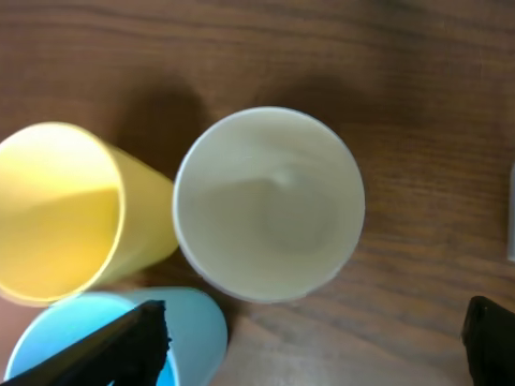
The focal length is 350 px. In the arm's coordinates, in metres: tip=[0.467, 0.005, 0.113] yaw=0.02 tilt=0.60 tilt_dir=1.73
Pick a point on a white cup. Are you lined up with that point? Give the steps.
White cup: at (268, 204)
Spot straight below the gripper: (315, 296)
Offset right in the picture ≈ -0.037 m
Offset up in the picture ≈ 0.045 m
Picture right, in the arm's axes = (cos(yaw), sin(yaw)) = (cos(0.02), sin(0.02)) = (1.000, 0.020)
Picture up, in the arm's axes = (-sin(yaw), cos(yaw)) = (-0.020, 1.000)
Move = offset right × picture right + offset up × picture up = -0.037 × (1.000, 0.020) + 0.045 × (-0.020, 1.000) = (-0.038, 0.044) m
New position = tip + move = (0.467, 0.005) + (-0.038, 0.044) = (0.429, 0.049) m
Length of the move = √((-0.038)² + 0.044²) = 0.058 m
Lined up (within 0.02 m)? 0.058 ≥ 0.02, so no
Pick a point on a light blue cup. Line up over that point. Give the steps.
Light blue cup: at (196, 328)
Spot straight below the gripper: (315, 296)
Offset right in the picture ≈ -0.059 m
Offset up in the picture ≈ -0.021 m
Picture right, in the arm's axes = (cos(yaw), sin(yaw)) = (cos(0.02), sin(0.02)) = (1.000, 0.020)
Picture up, in the arm's axes = (-sin(yaw), cos(yaw)) = (-0.020, 1.000)
Move = offset right × picture right + offset up × picture up = -0.059 × (1.000, 0.020) + (-0.021) × (-0.020, 1.000) = (-0.059, -0.022) m
New position = tip + move = (0.467, 0.005) + (-0.059, -0.022) = (0.408, -0.017) m
Length of the move = √((-0.059)² + (-0.022)²) = 0.063 m
Lined up to begin with (within 0.02 m)? 0.063 ≥ 0.02, so no
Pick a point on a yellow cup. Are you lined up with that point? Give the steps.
Yellow cup: at (48, 209)
Spot straight below the gripper: (315, 296)
Offset right in the picture ≈ -0.145 m
Offset up in the picture ≈ 0.037 m
Picture right, in the arm's axes = (cos(yaw), sin(yaw)) = (cos(0.02), sin(0.02)) = (1.000, 0.020)
Picture up, in the arm's axes = (-sin(yaw), cos(yaw)) = (-0.020, 1.000)
Move = offset right × picture right + offset up × picture up = -0.145 × (1.000, 0.020) + 0.037 × (-0.020, 1.000) = (-0.146, 0.034) m
New position = tip + move = (0.467, 0.005) + (-0.146, 0.034) = (0.321, 0.039) m
Length of the move = √((-0.146)² + 0.034²) = 0.150 m
Lined up (within 0.02 m)? 0.150 ≥ 0.02, so no
